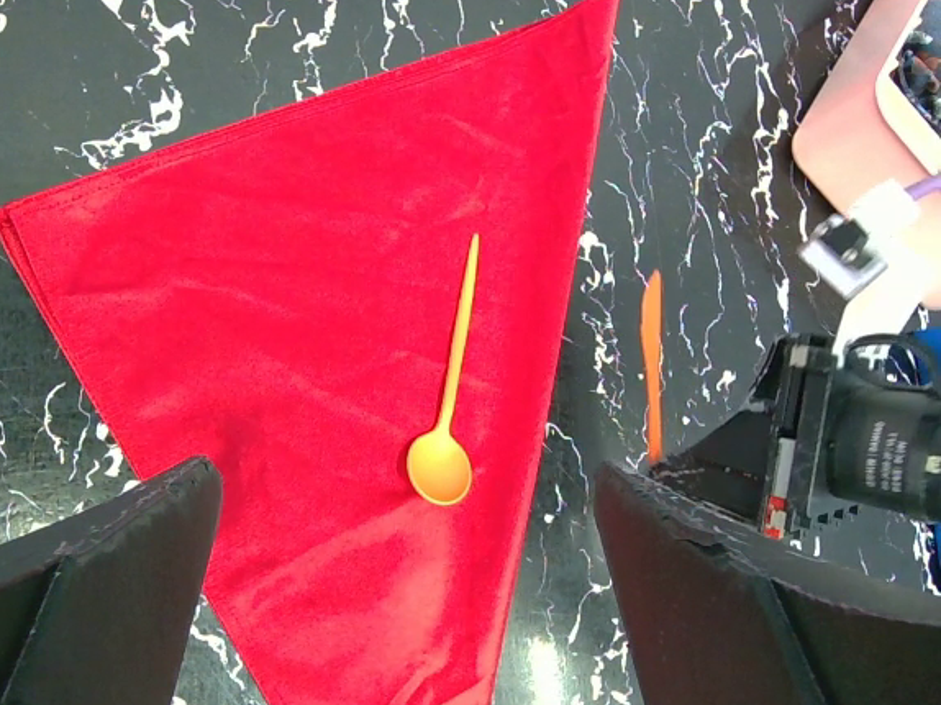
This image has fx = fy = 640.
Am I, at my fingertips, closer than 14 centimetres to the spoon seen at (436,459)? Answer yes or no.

no

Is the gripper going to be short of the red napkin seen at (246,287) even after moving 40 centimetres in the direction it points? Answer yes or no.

no

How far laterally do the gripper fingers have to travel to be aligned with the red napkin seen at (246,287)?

9.6 centimetres to the left, more or less.

